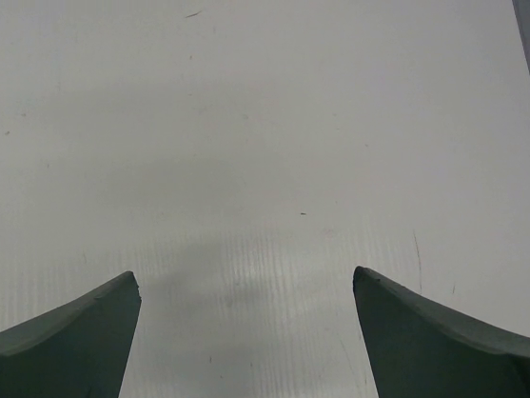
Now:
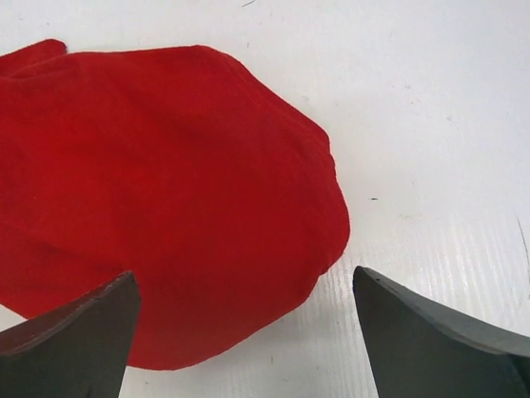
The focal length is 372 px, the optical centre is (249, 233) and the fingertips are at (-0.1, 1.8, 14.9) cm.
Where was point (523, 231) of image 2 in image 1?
[418, 246]
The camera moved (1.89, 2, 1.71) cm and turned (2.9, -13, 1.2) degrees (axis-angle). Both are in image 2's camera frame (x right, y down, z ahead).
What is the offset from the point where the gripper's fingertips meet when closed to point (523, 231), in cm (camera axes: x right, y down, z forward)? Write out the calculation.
In image 1: (418, 246)
Lens distortion: small
Without the rotation = (418, 246) rotated by (-2.9, 13, -1.2) degrees = (535, 263)
Shift in y = 263 − 231 = 32 px
Pixels from centre = 263 − 233 = 30 px
Depth = (focal length × move down − pixels from centre × move ahead) ÷ shift = (372 × 2 − 30 × 1.71) ÷ 32 = (744 − 51.3) ÷ 32 = 692.7 ÷ 32 = 21.6 cm
Right of the camera ≈ 16.1 cm
Down from the camera ≈ -0.1 cm
Offset = (right, down, depth) − fingertips = (16.1, -0.1, 21.6) − (-0.1, 1.8, 14.9) = (16.2, -1.9, 6.7) cm
Is that point where the fingertips would close? no
